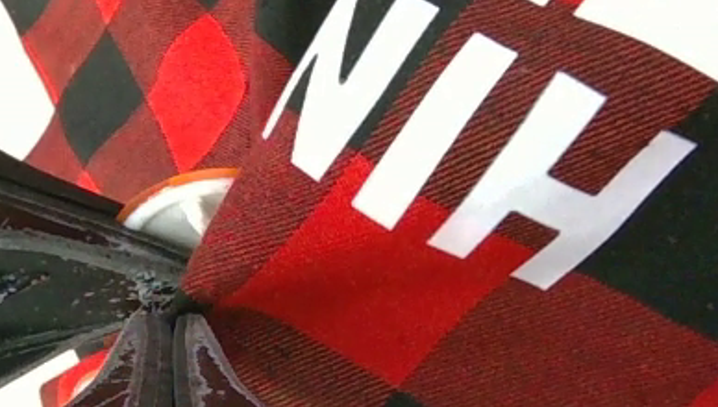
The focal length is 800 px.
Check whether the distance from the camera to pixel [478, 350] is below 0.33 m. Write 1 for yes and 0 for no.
1
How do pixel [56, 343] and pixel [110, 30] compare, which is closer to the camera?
Pixel [56, 343]
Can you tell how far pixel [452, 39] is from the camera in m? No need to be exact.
0.15 m
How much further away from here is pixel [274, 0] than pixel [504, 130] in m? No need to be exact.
0.05 m
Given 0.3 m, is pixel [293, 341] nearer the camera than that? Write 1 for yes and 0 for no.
1
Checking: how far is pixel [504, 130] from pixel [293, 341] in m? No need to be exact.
0.05 m
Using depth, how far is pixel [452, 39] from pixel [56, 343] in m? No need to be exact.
0.10 m
